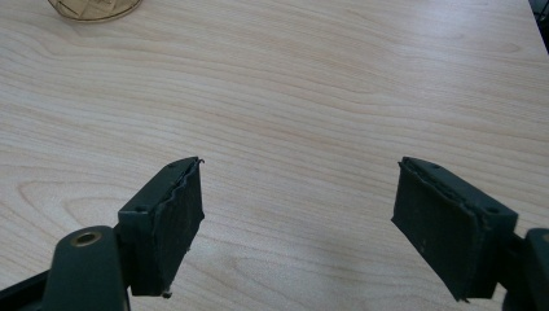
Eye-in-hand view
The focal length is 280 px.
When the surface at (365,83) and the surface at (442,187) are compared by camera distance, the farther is the surface at (365,83).
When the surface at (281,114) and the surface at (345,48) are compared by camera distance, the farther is the surface at (345,48).
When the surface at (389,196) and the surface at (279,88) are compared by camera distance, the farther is the surface at (279,88).
